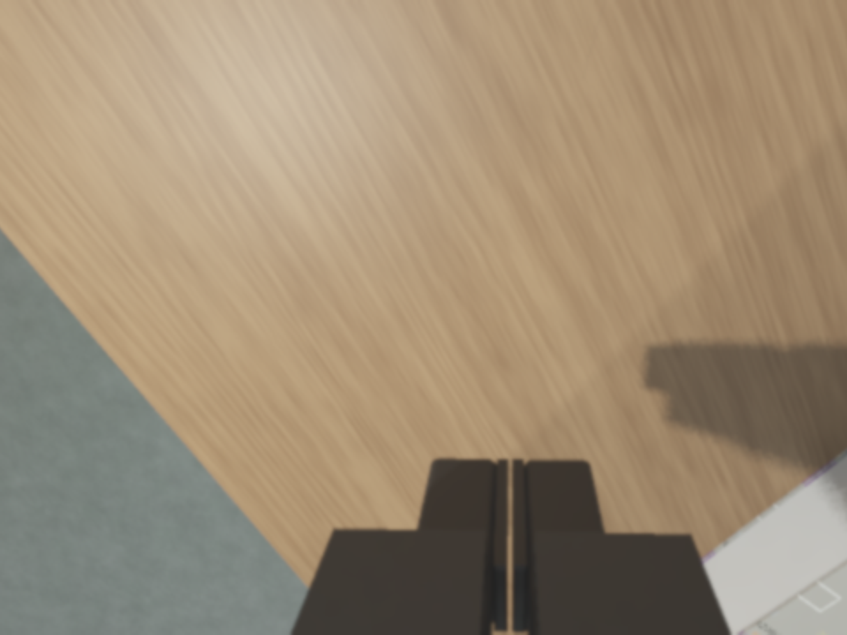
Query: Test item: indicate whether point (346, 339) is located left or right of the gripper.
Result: Left
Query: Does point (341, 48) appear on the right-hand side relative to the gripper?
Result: No
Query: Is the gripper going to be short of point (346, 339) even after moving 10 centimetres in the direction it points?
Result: No
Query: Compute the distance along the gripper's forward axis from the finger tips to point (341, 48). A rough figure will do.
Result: About 0.08 metres
